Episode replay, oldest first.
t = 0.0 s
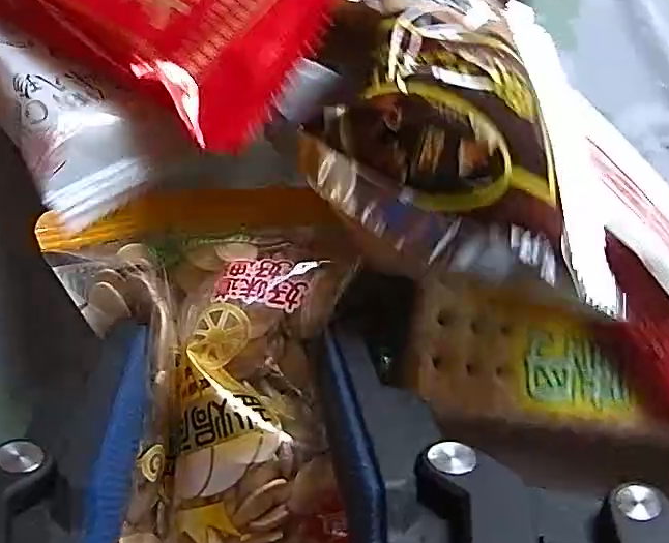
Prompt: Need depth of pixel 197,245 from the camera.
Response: 12.3 cm

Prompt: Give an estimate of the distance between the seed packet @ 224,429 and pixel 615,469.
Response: 11.1 cm

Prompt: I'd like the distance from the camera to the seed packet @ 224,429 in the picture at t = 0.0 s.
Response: 10.5 cm

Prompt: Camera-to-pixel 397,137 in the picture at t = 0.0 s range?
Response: 11.4 cm

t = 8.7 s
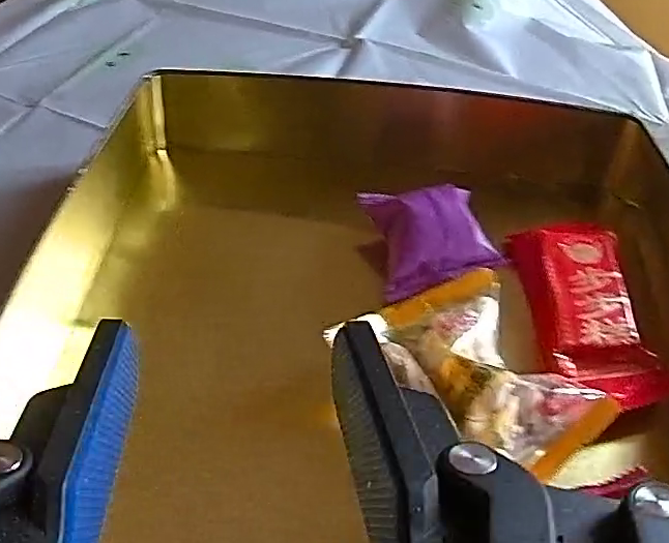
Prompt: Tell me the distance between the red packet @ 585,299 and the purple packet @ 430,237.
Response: 7.5 cm

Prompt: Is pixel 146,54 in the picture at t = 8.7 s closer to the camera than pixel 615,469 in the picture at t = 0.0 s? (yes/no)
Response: no

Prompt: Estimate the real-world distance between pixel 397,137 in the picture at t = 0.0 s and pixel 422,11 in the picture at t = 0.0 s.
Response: 3.6 cm

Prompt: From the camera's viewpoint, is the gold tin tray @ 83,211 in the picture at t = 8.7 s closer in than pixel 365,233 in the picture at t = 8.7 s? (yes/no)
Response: yes

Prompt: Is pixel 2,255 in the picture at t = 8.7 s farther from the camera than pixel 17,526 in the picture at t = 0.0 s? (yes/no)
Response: yes

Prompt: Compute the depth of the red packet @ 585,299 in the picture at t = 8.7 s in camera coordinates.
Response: 26.4 cm

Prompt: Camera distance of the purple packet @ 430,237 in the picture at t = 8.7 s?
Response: 28.0 cm

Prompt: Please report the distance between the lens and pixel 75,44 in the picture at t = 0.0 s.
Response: 13.4 cm

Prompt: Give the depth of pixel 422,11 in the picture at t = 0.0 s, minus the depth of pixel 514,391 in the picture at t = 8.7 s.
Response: -8.9 cm

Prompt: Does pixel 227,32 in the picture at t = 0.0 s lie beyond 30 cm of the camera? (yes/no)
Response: no

